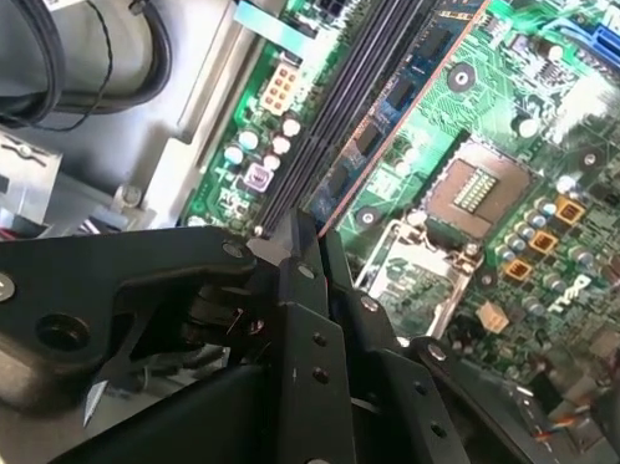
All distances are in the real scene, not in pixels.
distance from point [50, 440] to point [242, 10] is roughly 17.0 cm
The estimated distance from point [574, 210] to point [269, 223] is 14.6 cm.
Measured point to point, point [141, 120] and point [131, 55] are 2.9 cm apart.
From the viewpoint of this photo, point [50, 440] is 6.2 cm away.
Of point [269, 223] and point [242, 10], the camera is farther from point [269, 223].
